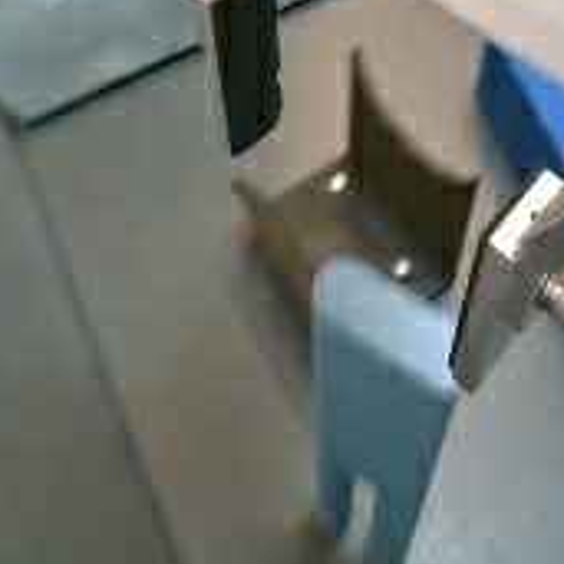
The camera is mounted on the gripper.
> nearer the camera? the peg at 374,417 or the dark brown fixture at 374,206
Should be the peg.
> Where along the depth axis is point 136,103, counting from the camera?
About 46.8 centimetres.
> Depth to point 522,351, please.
Around 32.1 centimetres.
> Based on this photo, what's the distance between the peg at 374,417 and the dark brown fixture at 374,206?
I'd say 22.2 centimetres.
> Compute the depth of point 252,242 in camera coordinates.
Depth: 38.1 centimetres.
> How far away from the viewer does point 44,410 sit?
Point 44,410 sits about 28.1 centimetres away.
